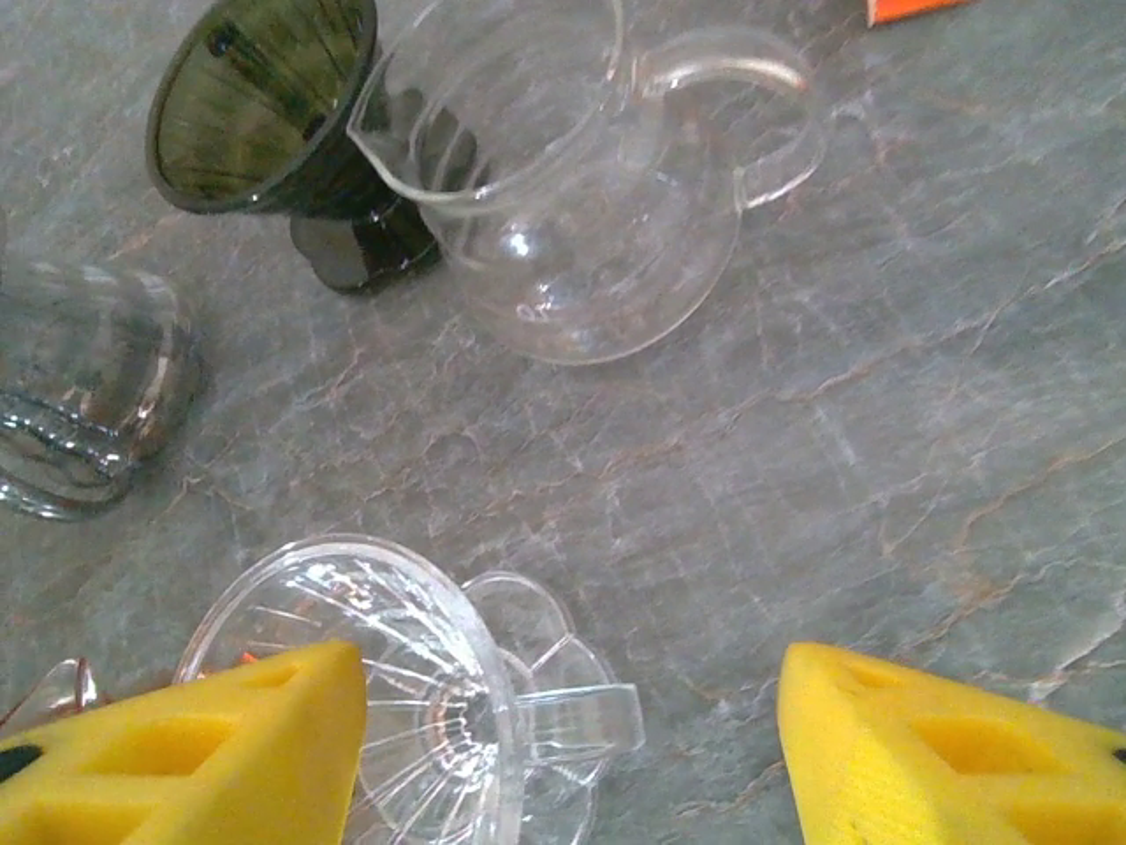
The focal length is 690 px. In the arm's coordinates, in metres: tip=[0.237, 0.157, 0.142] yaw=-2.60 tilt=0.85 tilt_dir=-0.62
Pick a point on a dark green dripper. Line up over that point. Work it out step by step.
Dark green dripper: pixel (259, 87)
Going straight down, the gripper lands at: (752, 654)
Error right in the image ≈ -0.168 m
Error up in the image ≈ 0.220 m
Image right, in the arm's axes = (cos(yaw), sin(yaw)) = (cos(-2.60), sin(-2.60)) = (-0.857, -0.516)
Image up, in the arm's axes = (-sin(yaw), cos(yaw)) = (0.516, -0.857)
Move = error right × image right + error up × image up = -0.168 × (-0.857, -0.516) + 0.220 × (0.516, -0.857) = (0.257, -0.102) m
New position = tip + move = (0.237, 0.157) + (0.257, -0.102) = (0.494, 0.055) m
Length of the move = √(0.257² + (-0.102)²) = 0.277 m
Lined up before moving (within 0.02 m)? 0.277 ≥ 0.02, so no
